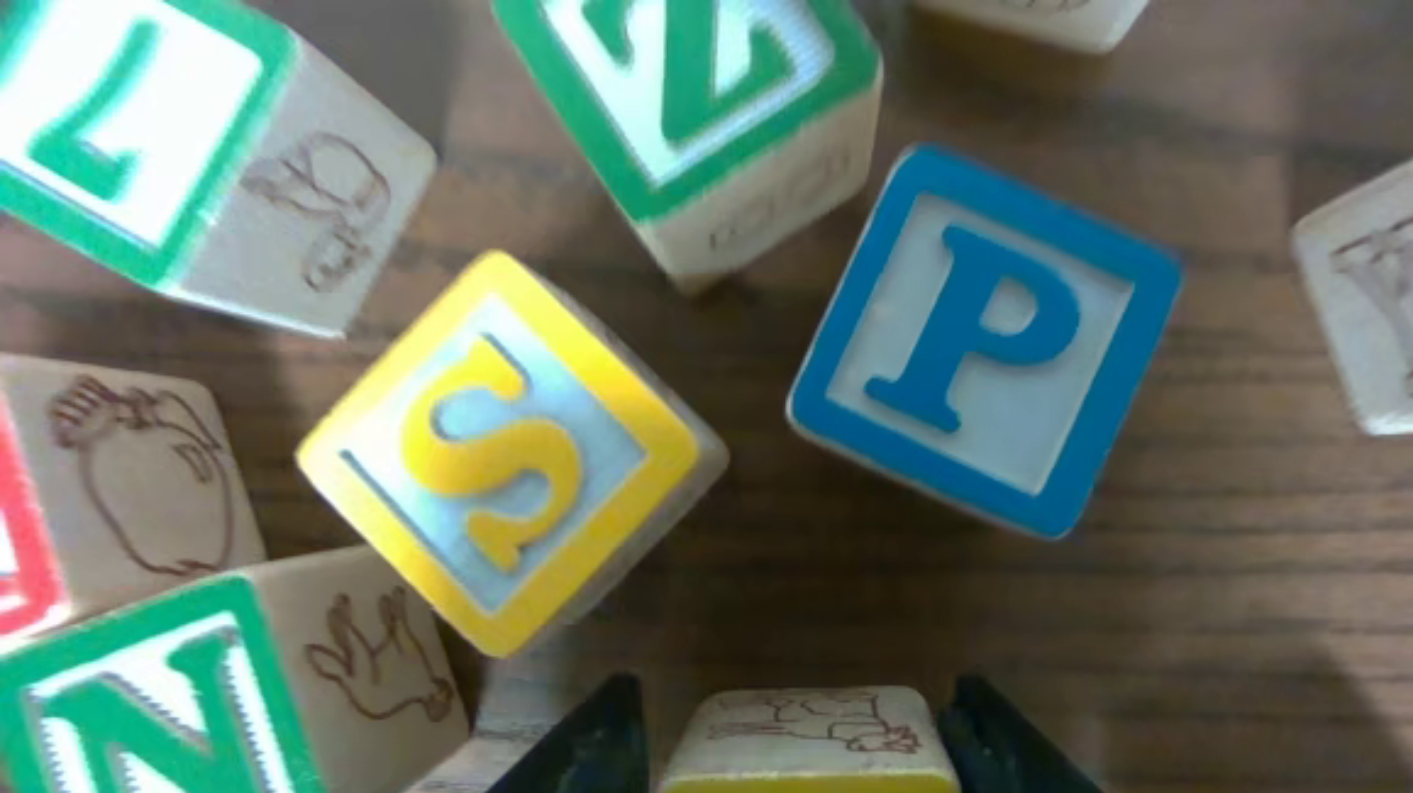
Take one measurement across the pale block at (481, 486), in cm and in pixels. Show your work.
True size ≈ 3.1 cm
Endpoints: (399, 569), (622, 346)
Size in the image = √((622 - 399)² + (569 - 346)²) = 315 px
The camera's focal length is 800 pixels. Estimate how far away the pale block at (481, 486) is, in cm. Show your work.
Depth = focal length × true size / size in the image = 800 × 3.1 / 315 = 7.9 cm
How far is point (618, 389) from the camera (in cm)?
7.7
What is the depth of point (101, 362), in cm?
11.0
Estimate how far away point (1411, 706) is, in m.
0.102
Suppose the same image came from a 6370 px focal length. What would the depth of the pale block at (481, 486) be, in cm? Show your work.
Depth = focal length × true size / size in the image = 6370 × 3.1 / 315 = 62.7 cm
